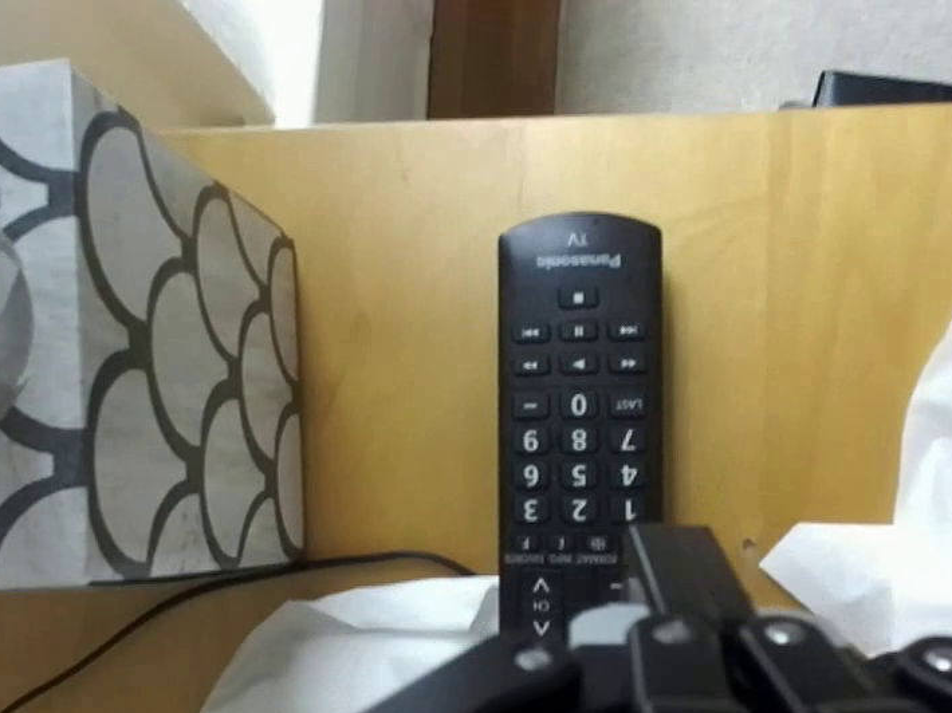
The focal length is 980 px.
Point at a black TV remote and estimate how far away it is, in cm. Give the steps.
Location: (577, 259)
Edges: (500, 426), (661, 426)
Size in pixels = 661 − 500 = 161 px
True size ≈ 4.9 cm
Distance from the camera = focal length × true size / size in pixels = 980 × 4.9 / 161 = 29.8 cm
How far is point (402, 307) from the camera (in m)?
0.33
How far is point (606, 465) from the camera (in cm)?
29.7
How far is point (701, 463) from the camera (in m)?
0.31
